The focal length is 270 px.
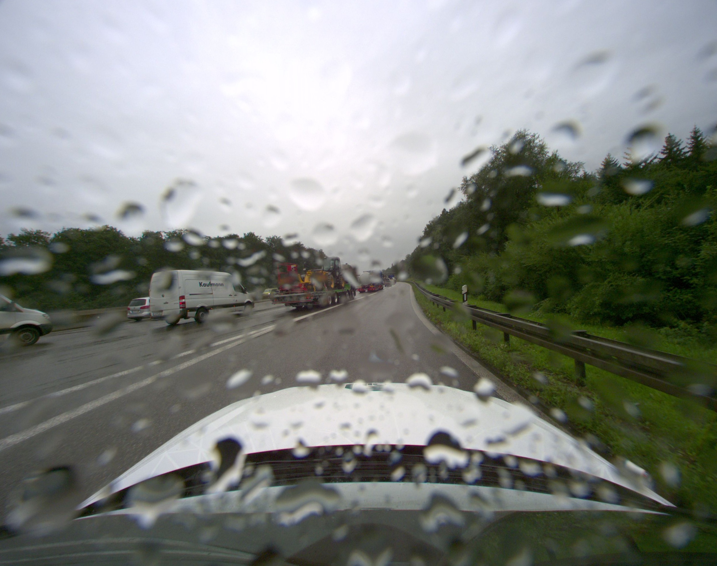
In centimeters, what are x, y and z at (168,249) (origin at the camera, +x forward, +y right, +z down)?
(7925, -5774, -923)

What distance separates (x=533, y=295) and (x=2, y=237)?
101 m

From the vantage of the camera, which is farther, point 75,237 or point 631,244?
point 75,237

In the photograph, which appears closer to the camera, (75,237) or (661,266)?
(661,266)

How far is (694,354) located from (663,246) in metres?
4.79

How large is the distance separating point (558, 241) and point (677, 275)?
3299mm

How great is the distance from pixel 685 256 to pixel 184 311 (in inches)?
712

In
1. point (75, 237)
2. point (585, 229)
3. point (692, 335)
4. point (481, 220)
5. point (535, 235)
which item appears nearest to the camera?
point (692, 335)

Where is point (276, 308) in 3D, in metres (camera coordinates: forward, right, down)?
(15.65, -5.10, 1.56)

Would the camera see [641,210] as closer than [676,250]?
No

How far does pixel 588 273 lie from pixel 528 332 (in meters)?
7.29

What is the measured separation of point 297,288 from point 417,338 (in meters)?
10.9

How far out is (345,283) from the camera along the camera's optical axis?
2380 centimetres

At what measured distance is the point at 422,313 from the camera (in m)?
12.5

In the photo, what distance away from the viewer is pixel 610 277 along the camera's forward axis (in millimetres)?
7882

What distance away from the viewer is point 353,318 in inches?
431

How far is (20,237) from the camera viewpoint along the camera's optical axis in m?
65.0

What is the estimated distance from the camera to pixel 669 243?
25.1ft

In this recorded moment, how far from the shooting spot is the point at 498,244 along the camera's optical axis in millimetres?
33051

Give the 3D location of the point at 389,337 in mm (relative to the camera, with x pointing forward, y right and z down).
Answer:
(7247, 704, 1485)

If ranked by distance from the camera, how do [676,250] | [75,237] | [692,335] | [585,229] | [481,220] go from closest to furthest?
[692,335] < [676,250] < [585,229] < [481,220] < [75,237]

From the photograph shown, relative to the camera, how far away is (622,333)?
6834 mm

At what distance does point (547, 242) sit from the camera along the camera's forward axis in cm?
1074
